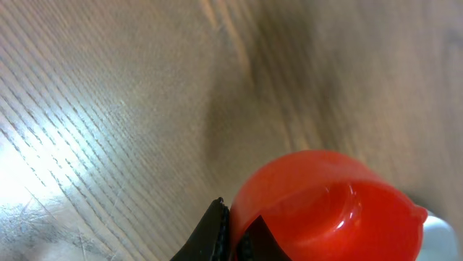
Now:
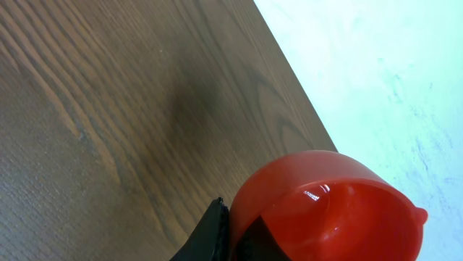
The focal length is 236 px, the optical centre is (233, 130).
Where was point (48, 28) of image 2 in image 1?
out of view
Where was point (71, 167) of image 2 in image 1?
[208, 62]
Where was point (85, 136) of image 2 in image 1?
[222, 28]
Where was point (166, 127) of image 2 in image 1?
[307, 29]
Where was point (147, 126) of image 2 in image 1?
[286, 24]
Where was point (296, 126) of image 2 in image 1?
out of view
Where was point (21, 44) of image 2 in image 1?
out of view
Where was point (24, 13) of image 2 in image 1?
out of view
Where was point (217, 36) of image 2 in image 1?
out of view
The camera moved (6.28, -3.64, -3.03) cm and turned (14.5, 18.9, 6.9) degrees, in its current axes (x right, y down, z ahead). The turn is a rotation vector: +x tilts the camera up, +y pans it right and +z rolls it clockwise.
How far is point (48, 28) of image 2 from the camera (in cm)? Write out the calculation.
In image 1: out of view, so can't triangulate
Estimated depth ≈ 22.7 cm
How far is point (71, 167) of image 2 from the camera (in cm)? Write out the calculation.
In image 1: (208, 62)
Lens distortion: small
With the camera's turn undone = (208, 62) rotated by (-14.5, -18.9, -6.9) degrees = (121, 129)
Disparity in x = 121 - 71 = 50 px
Pixels from centre = 121 - 233 = -112 px
Depth = (focal length * move right - pixels from centre * move ahead) / disparity = (236 * 6.28 - (-112) * (-3.03)) / 50 = (1482.08 - 339.36) / 50 = 1142.72 / 50 = 22.9 cm
